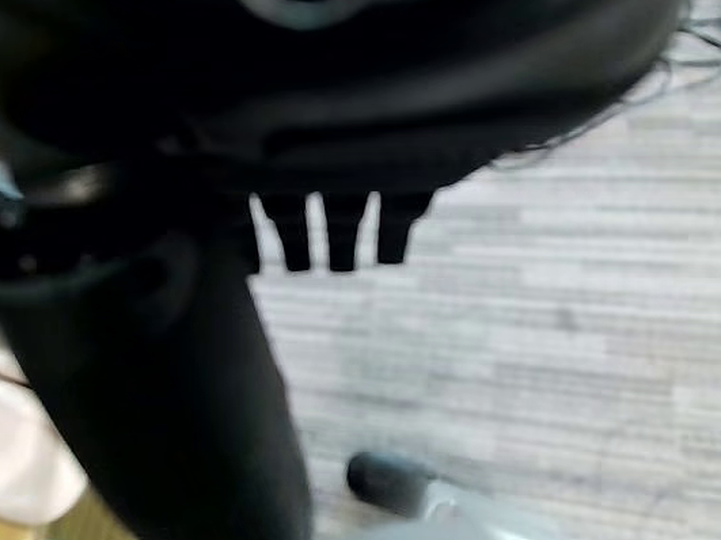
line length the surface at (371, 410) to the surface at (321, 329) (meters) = 0.142
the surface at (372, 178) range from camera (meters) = 0.070
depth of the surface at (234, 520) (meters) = 0.091
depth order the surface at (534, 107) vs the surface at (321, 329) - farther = surface at (321, 329)
